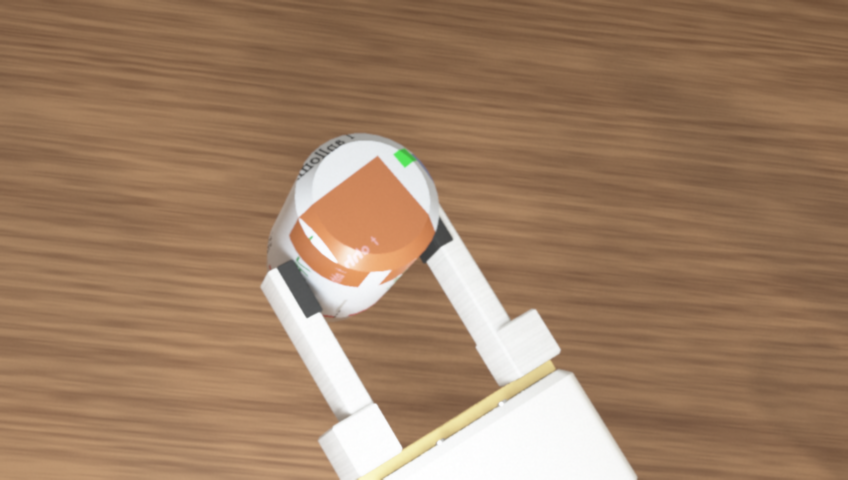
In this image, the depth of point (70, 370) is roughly 0.665m.
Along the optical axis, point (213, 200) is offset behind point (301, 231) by 0.279m.
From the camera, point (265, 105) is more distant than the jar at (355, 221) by 0.316m.
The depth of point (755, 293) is 0.754m.
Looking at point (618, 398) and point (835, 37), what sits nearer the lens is point (618, 398).
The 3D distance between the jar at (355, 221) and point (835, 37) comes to 0.565m.
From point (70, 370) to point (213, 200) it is 0.144m.
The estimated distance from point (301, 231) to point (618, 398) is 0.336m.
